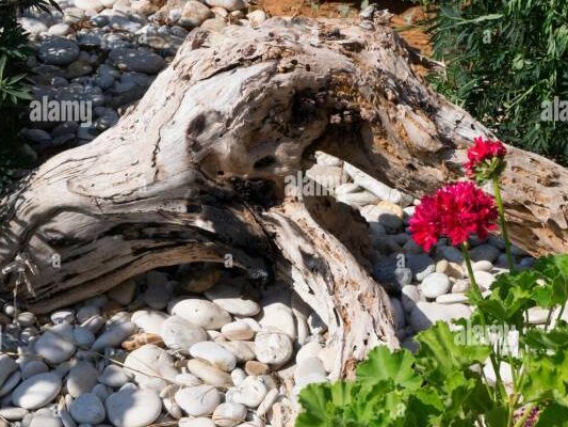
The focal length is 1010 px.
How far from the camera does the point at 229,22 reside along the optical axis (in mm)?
6561

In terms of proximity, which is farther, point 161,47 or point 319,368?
point 161,47

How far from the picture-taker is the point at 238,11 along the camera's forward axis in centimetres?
677

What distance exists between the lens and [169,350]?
4.07m

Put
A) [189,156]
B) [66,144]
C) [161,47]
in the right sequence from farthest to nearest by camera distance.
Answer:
[161,47] → [66,144] → [189,156]

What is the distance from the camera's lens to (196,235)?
409 centimetres

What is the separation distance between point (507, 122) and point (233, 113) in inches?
65.7

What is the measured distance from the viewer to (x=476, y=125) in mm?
4196

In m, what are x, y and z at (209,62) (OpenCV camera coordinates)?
(-0.29, -0.58, 3.93)

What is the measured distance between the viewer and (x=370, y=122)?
399cm

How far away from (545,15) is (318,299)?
5.85 ft

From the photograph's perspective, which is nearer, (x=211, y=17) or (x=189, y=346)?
(x=189, y=346)

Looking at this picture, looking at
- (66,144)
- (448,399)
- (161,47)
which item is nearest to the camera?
(448,399)

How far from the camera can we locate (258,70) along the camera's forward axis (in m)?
3.84

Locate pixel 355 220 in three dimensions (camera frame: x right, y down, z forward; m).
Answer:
(0.32, 0.03, 4.55)

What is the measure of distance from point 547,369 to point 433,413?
332 mm

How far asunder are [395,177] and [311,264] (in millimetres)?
554

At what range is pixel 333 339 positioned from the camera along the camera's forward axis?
387cm

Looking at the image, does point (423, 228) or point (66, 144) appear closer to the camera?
point (423, 228)

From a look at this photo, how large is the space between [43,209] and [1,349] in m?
0.58

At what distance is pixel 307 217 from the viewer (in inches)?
158

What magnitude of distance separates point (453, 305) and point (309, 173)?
1.33m

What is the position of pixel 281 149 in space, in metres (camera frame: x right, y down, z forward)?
(-0.01, -0.25, 3.97)
